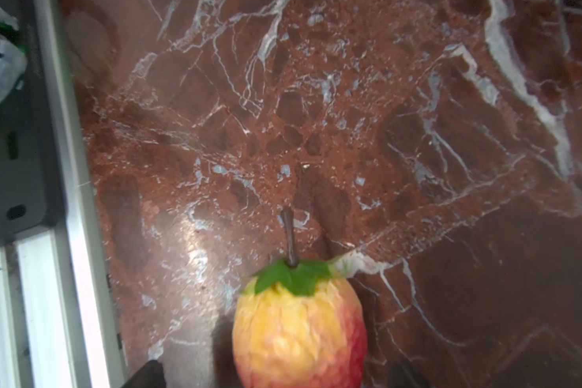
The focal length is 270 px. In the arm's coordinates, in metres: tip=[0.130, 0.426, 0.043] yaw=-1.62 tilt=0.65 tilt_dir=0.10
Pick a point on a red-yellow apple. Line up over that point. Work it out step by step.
Red-yellow apple: pixel (300, 351)
Going straight down, the gripper lands at: (270, 372)
Error right in the image ≈ 0.010 m
Error up in the image ≈ 0.012 m
Image right, in the arm's axes = (cos(yaw), sin(yaw)) = (cos(-1.62), sin(-1.62)) = (-0.049, -0.999)
Image up, in the arm's axes = (-sin(yaw), cos(yaw)) = (0.999, -0.049)
Move = error right × image right + error up × image up = 0.010 × (-0.049, -0.999) + 0.012 × (0.999, -0.049) = (0.011, -0.011) m
Goal = tip + move = (0.130, 0.426) + (0.011, -0.011) = (0.141, 0.415) m
Distance to move = √(0.011² + (-0.011)²) = 0.016 m
Lined up before moving (within 0.02 m)? 0.016 < 0.02, so yes
